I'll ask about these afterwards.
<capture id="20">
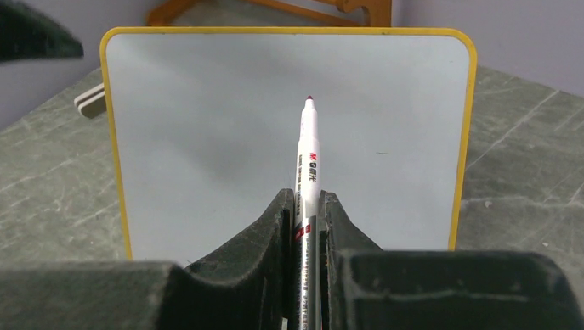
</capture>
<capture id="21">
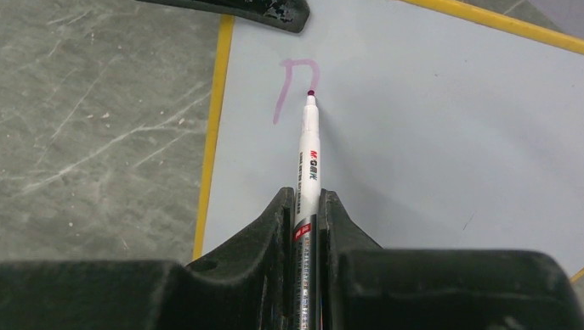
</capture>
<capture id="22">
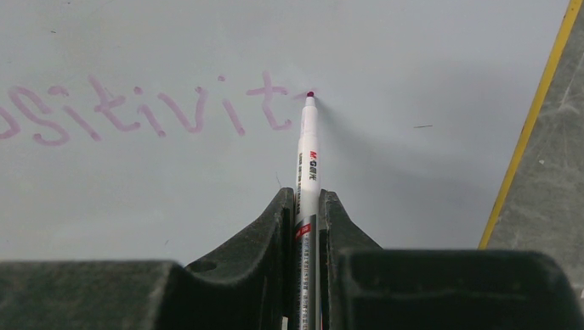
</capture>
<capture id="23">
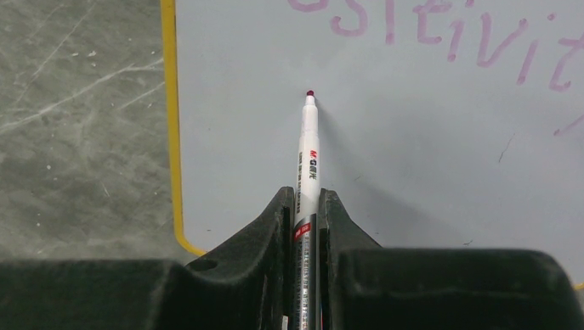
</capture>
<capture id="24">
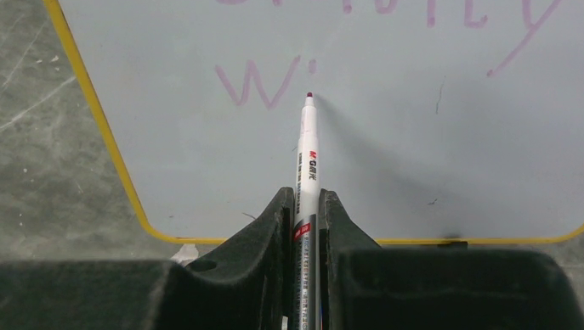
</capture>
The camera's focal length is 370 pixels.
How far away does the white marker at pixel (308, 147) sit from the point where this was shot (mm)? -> 156mm
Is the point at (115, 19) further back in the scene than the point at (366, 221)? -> no
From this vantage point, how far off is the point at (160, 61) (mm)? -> 189mm
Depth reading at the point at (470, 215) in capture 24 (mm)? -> 264mm
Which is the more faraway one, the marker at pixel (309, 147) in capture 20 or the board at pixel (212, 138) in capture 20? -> the board
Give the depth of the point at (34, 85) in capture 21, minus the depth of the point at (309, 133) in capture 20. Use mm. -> 186mm
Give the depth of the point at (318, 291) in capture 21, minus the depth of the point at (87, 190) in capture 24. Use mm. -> -208mm
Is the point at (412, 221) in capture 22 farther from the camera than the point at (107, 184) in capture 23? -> no
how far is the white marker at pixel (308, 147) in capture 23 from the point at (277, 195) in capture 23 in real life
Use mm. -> 26mm
